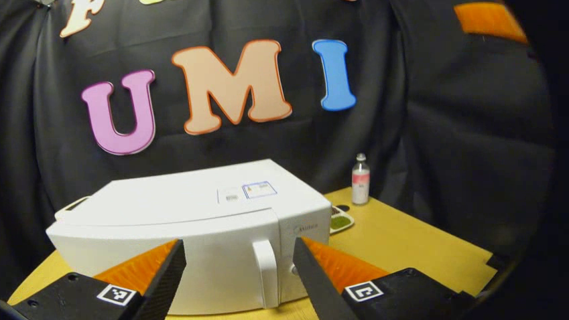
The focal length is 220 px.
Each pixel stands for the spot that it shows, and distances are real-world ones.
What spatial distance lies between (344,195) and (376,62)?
0.610m

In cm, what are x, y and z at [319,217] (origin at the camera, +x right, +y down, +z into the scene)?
(4.4, 7.7, 24.8)

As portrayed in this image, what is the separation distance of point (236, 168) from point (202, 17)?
1.998 feet

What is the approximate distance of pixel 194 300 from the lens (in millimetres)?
225

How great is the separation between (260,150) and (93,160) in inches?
23.72

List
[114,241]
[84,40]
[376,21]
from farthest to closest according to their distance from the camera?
[376,21] → [84,40] → [114,241]

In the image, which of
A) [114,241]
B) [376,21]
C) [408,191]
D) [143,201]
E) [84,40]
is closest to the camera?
[114,241]

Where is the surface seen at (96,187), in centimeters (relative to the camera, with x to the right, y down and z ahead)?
(-66.0, 12.8, 54.7)

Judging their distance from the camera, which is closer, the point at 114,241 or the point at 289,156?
the point at 114,241

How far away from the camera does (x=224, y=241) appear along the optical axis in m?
0.214

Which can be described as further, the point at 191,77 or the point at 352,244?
the point at 191,77

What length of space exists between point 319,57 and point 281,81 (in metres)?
0.185

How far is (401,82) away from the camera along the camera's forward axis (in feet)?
2.610

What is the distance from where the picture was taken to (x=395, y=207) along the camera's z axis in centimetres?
93.6

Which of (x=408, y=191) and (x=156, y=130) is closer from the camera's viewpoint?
(x=156, y=130)

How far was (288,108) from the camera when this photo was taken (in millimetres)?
693

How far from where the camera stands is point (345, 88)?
2.416 ft

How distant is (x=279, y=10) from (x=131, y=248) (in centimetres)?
87.8

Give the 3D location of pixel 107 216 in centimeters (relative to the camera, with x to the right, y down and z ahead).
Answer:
(-23.5, 9.6, 21.1)

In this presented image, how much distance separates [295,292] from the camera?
27.7 centimetres

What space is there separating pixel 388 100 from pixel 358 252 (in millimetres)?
685

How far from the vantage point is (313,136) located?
0.743 metres

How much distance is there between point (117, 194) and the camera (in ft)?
0.965
